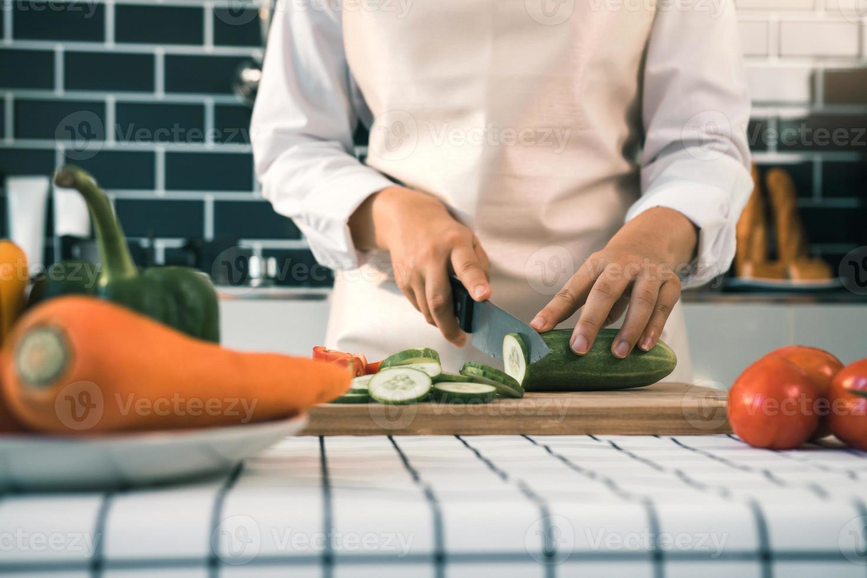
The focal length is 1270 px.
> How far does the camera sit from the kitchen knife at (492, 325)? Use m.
Roughly 1.137 m
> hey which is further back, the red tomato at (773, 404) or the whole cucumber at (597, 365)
The whole cucumber
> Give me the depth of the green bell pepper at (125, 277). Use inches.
Roughly 28.9 in
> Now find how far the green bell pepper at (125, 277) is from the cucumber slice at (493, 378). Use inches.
Roughly 15.0 in
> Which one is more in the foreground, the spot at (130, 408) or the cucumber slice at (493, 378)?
The spot at (130, 408)
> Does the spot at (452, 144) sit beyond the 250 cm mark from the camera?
Nope
